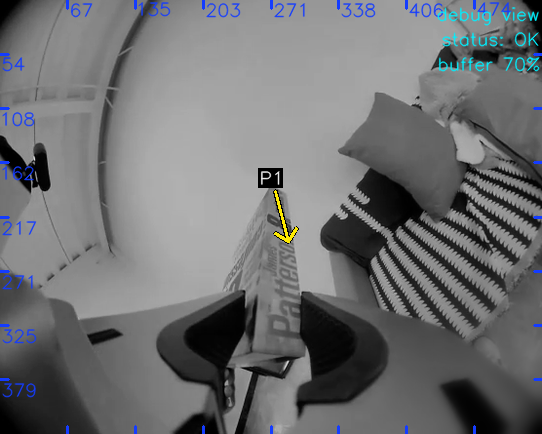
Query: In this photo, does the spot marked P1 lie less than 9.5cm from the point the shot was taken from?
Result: no
